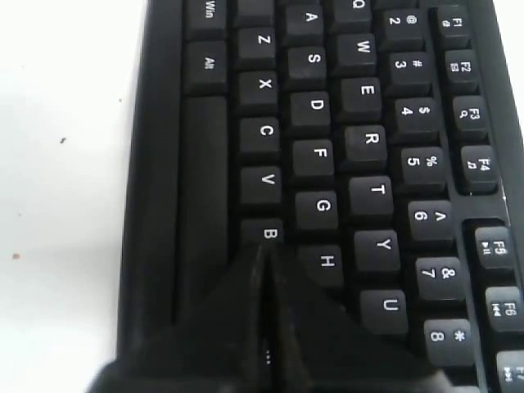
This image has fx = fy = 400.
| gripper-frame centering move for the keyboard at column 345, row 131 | 2.9 cm to the right; 3.9 cm up. |
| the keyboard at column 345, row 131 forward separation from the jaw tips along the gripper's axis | 4.3 cm. |
